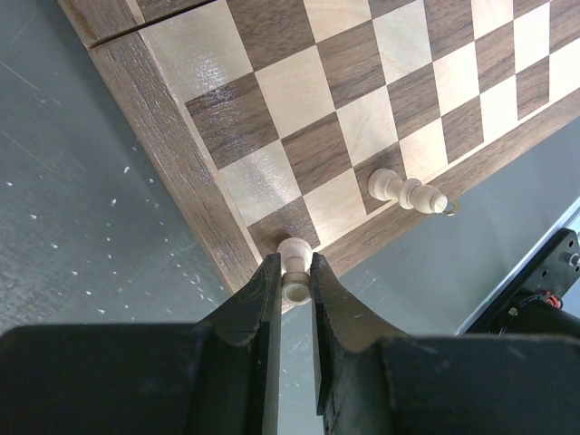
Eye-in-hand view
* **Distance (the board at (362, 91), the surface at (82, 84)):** 4.7 inches.
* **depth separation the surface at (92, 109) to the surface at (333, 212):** 1.5 inches.
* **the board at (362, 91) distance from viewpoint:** 6.6 inches.
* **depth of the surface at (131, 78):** 4.9 inches.
